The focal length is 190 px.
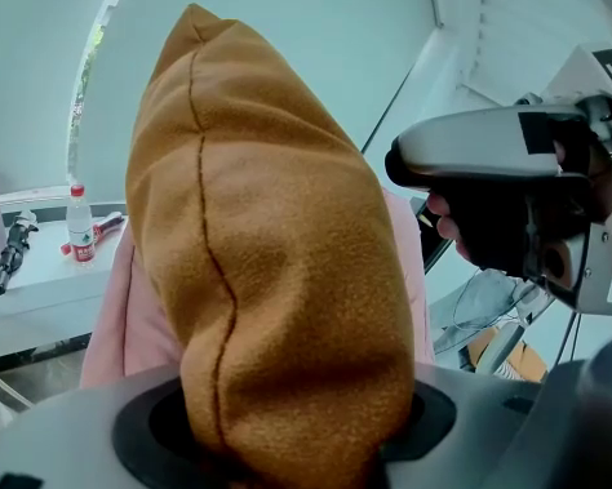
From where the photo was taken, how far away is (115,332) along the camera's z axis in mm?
159

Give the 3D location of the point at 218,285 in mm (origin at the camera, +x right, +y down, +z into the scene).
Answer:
(-28, 13, 57)

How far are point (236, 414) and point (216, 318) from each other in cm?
3.4

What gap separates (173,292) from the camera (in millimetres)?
60

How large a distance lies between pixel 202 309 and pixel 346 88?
54.20 inches

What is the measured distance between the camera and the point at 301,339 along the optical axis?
53 mm

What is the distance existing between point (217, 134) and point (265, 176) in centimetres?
3.2

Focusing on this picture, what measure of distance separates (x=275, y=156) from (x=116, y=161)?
675mm

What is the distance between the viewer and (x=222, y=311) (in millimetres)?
56

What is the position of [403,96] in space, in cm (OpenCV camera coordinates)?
(89.4, -133.3, 146.5)

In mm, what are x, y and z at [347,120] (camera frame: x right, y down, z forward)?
(304, -863, 1250)

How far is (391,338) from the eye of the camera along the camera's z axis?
5.9cm

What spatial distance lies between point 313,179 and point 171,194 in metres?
0.06

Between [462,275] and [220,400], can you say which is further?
[462,275]

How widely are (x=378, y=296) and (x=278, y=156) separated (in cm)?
6.0

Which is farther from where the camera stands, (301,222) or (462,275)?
(462,275)

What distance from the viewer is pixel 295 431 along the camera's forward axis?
47mm

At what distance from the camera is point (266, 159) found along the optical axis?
0.07m

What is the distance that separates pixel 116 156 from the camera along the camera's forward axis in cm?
39.5

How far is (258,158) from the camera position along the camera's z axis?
66 mm

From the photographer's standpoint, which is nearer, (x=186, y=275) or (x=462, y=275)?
(x=186, y=275)
